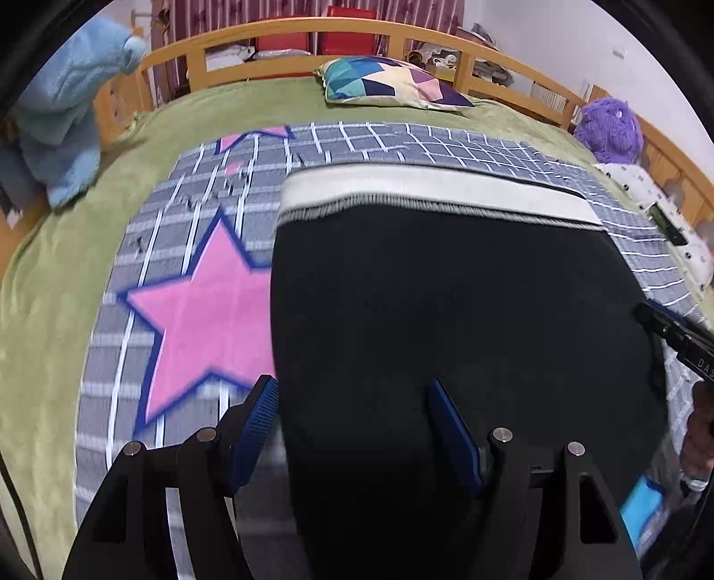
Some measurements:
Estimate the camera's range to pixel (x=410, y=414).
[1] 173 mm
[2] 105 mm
2
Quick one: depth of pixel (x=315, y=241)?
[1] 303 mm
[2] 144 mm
2
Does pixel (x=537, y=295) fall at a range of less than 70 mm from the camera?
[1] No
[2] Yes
1
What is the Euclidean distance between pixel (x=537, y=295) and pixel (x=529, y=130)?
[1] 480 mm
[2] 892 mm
2
